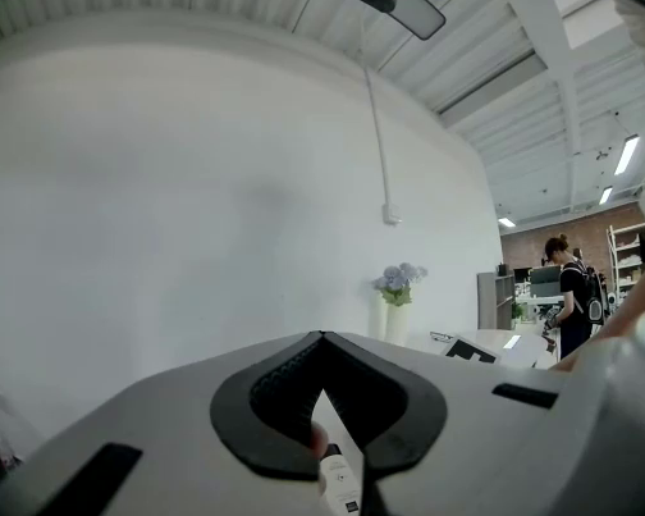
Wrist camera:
[request] How far off is point [437, 161] from whoever took this picture? No need to be exact.
[reply] 1254 mm
[request] What's the 3D distance point [227, 251] to point [230, 174]? No need to be exact.
[reply] 266 mm
[request] Where along the depth axis is point [220, 218], counting from the camera? No need to be exact.
[reply] 563 mm
[request] Of point [227, 251] and point [309, 307], which is a longer way from the camera?
[reply] point [309, 307]
[request] How far off is point [467, 138] from whoever took this picture? No need to be exact.
[reply] 1760 mm
